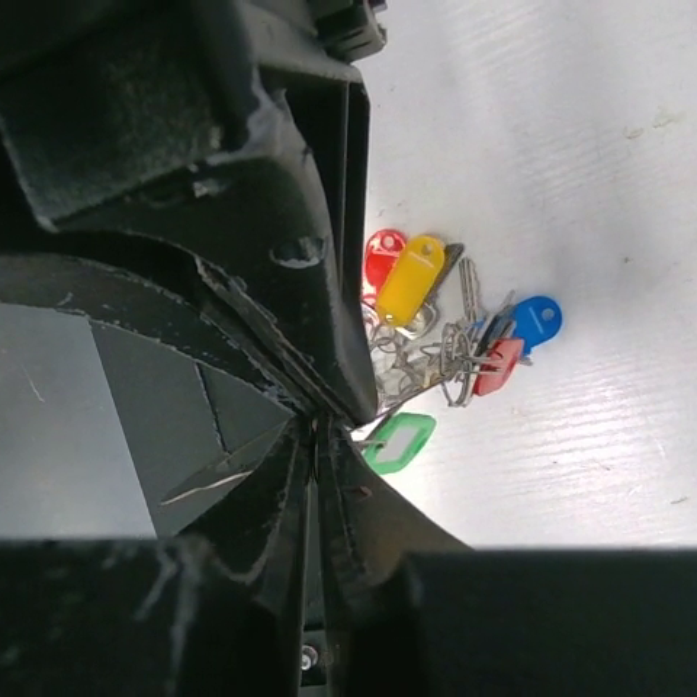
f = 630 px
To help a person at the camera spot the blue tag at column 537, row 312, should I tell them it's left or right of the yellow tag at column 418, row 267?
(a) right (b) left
(a)
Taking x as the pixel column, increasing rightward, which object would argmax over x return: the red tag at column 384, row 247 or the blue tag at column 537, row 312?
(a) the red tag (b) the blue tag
(b)
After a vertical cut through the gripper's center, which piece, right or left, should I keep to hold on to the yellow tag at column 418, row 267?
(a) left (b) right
(b)
